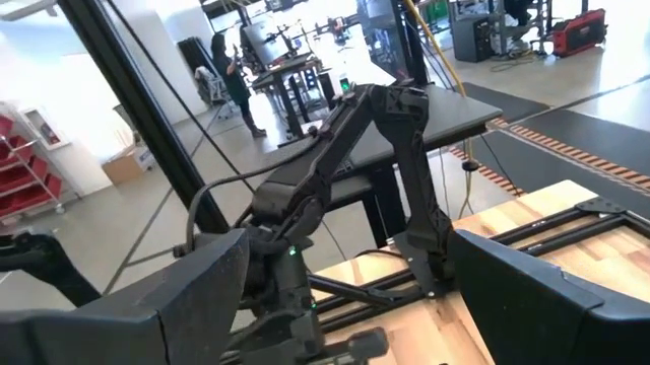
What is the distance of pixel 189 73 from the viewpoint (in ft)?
15.524

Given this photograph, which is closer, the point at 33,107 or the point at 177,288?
the point at 177,288

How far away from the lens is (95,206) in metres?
4.511

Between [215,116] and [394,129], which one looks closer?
[394,129]

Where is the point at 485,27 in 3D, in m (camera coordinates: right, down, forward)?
(2.453, -2.339, 4.871)

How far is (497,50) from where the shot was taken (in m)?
4.959

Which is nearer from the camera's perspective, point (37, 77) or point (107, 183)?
point (37, 77)

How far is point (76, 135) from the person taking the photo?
457.1 centimetres

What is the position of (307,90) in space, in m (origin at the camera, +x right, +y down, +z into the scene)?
(-0.173, -1.117, 3.928)

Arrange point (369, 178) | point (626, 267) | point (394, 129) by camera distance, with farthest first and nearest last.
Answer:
point (369, 178) → point (626, 267) → point (394, 129)

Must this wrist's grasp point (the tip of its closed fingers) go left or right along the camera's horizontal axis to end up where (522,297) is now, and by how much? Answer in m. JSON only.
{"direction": "right", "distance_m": 0.035}

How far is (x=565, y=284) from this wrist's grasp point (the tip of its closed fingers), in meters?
0.058

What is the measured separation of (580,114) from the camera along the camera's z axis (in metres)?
2.689

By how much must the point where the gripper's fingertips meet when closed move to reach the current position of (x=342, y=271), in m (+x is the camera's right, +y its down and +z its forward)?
(0.041, 0.194, 0.694)

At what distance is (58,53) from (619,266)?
5775 millimetres

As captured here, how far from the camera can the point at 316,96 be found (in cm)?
400.1

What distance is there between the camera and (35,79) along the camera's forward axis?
4.208 m

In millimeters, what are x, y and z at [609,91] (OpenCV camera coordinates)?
(2515, -808, 2842)

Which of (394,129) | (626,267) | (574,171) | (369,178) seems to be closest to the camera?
(394,129)

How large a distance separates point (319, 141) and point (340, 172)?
2.259 ft

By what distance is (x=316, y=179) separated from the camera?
0.356 m

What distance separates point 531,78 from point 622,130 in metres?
1.567

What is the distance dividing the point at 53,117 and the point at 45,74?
54.7 cm

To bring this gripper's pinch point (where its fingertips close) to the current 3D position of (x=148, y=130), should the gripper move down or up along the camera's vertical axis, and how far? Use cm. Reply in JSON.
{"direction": "up", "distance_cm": 9.3}

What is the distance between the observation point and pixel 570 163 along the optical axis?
86.29 inches

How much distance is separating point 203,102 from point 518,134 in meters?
4.150

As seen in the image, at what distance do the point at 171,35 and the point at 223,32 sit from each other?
879 mm
